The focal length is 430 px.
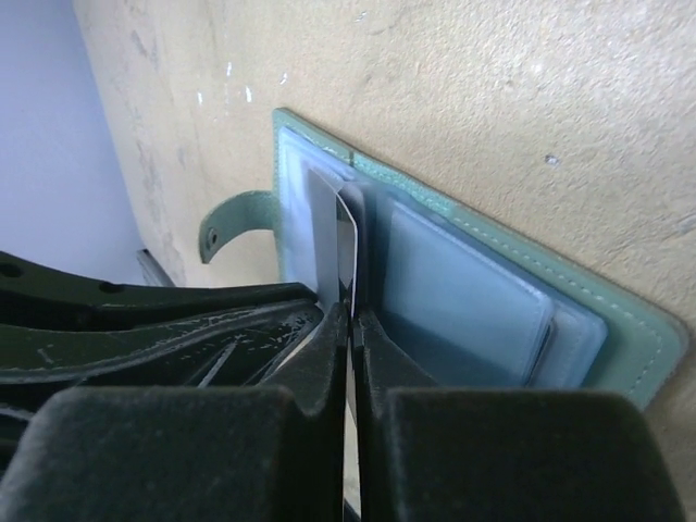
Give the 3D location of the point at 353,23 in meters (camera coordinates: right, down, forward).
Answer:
(0.000, -0.073, 0.127)

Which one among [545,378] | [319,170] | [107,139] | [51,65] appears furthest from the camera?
[107,139]

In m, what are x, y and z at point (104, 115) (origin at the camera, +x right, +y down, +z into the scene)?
(-0.346, -0.209, 0.584)

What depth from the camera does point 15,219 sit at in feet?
1.86

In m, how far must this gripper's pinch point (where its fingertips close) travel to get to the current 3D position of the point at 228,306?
0.05

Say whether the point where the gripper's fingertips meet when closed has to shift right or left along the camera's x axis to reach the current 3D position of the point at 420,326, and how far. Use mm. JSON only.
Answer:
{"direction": "right", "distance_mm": 22}

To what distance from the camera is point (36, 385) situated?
0.425ft

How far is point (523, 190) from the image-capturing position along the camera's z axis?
3.85 inches

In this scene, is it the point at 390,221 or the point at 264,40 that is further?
the point at 264,40

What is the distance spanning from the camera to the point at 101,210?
62.3 centimetres

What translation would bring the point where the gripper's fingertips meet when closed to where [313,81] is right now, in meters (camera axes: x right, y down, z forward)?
(-0.014, -0.082, 0.003)

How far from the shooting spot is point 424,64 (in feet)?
0.36

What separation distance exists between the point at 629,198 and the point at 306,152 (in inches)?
4.52

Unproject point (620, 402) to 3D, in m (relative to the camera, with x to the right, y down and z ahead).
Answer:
(0.021, 0.011, 0.034)

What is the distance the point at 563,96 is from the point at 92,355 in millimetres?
154

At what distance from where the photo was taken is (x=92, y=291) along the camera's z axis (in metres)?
0.16

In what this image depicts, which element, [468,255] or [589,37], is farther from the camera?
[468,255]

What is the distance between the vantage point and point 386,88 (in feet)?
0.41

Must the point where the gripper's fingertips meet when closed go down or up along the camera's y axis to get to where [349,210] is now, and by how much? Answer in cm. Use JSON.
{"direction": "up", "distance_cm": 3.4}

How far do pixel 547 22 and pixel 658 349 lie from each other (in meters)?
0.07

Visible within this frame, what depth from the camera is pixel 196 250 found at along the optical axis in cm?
37.9

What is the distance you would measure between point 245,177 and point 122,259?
0.53m

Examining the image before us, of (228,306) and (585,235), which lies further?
(228,306)

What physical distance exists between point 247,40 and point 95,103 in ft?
1.68

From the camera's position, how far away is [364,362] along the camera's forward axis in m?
0.09

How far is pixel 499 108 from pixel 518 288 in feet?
0.14

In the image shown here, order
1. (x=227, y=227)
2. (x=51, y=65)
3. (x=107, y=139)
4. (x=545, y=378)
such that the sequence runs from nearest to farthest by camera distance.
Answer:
(x=545, y=378)
(x=227, y=227)
(x=51, y=65)
(x=107, y=139)
